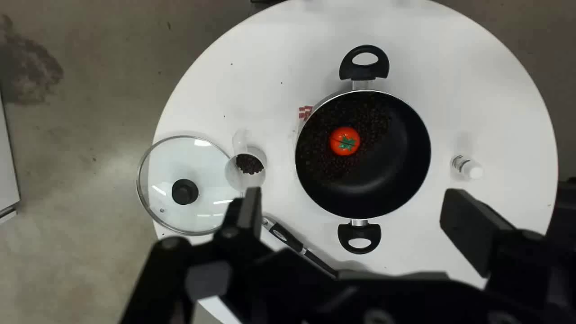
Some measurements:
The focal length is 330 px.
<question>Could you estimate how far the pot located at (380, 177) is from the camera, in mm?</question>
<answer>around 695 millimetres</answer>
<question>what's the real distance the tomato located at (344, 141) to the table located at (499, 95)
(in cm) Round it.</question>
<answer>around 32 centimetres</answer>
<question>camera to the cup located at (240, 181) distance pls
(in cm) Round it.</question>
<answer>around 70 centimetres</answer>
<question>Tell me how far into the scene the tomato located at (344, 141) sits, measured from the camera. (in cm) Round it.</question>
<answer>around 69 centimetres</answer>
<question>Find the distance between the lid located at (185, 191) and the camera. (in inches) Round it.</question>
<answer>around 28 inches</answer>
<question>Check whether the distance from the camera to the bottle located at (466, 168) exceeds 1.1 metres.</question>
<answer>no</answer>
